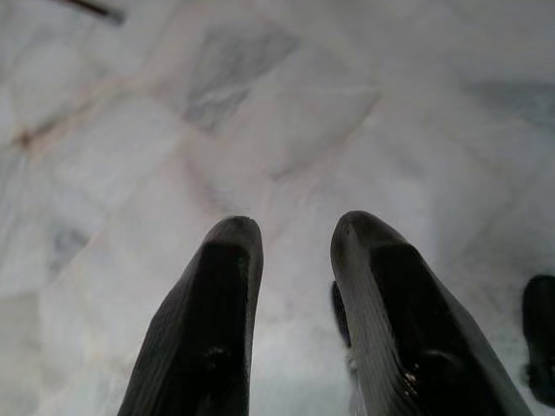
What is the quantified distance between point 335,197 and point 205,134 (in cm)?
28.1

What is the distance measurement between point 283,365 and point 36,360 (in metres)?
0.512

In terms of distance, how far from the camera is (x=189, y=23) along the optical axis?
801 mm

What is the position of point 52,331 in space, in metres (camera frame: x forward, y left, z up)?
(0.778, 0.454, -0.249)

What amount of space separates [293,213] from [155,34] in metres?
0.481

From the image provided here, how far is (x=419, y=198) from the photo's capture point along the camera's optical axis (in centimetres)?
66.3

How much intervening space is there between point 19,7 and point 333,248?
105.1cm

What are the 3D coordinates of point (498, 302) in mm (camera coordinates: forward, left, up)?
(617, -343, -147)

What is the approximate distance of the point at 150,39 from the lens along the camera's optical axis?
2.643 feet

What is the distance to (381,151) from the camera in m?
0.693

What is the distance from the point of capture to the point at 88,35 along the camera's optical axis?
821 mm

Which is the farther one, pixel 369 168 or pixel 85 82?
pixel 85 82

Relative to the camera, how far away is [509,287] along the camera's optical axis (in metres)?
0.617

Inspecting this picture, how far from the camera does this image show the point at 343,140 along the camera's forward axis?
70.5 cm

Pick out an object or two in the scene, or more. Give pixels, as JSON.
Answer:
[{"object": "marble floor", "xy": [275, 97]}]

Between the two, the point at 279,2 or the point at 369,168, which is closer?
the point at 369,168

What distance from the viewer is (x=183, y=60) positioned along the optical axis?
792 mm
